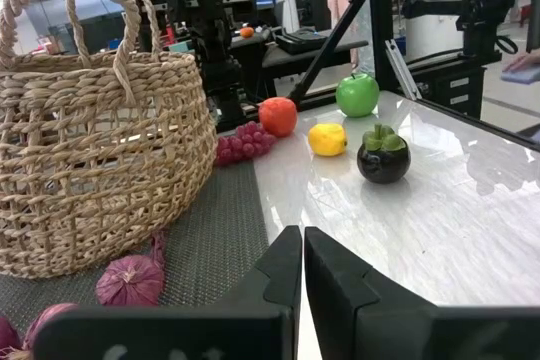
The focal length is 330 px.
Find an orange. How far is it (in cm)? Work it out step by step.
Pixel: (277, 109)
Edge pixels: (259, 117), (296, 117)
Apparent size = 296 − 259 = 37 px
Real size ≈ 5.9 cm
Depth = focal length × real size ÷ apparent size = 330 × 5.9 ÷ 37 = 52.6 cm
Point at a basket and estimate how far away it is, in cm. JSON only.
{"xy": [84, 145], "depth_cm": 27.5}
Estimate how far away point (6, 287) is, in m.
0.312
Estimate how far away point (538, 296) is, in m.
0.206
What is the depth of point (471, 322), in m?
0.035
